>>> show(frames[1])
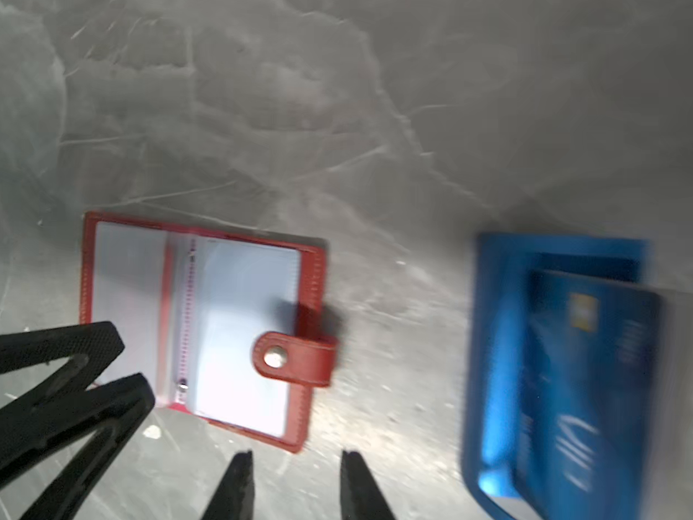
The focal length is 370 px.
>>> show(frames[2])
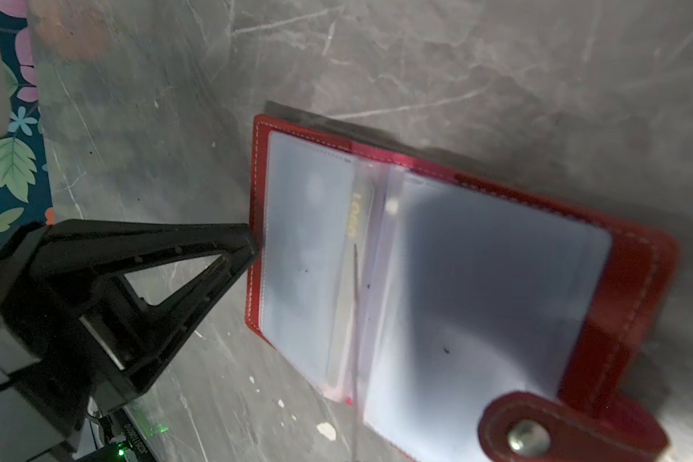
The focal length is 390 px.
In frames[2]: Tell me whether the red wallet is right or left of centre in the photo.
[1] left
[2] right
[2] right
